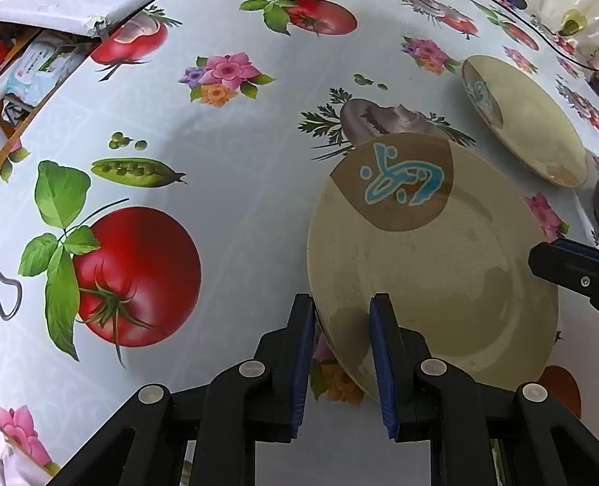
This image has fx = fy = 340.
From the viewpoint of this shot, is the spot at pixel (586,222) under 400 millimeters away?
yep
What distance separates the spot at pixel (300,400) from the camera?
78 millimeters
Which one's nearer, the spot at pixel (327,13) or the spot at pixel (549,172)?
the spot at pixel (549,172)
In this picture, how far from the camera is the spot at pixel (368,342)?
121 millimeters
